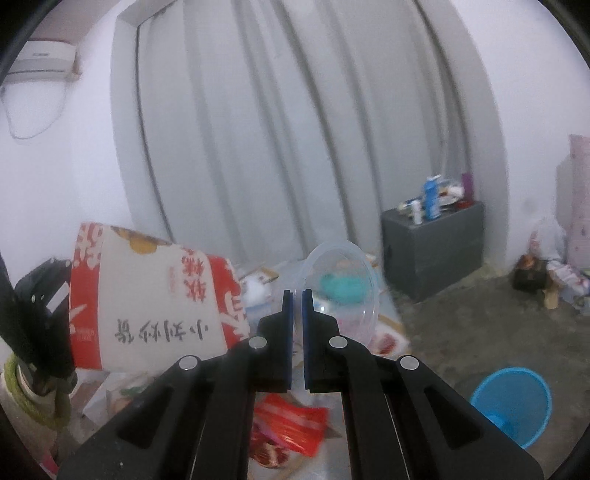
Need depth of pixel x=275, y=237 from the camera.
1.370 metres
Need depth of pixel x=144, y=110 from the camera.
1.108 metres
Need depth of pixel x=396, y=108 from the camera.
1.015 metres
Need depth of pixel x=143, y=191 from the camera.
1.247 metres
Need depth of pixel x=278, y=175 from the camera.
1.251 metres
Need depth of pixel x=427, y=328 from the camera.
0.842 metres
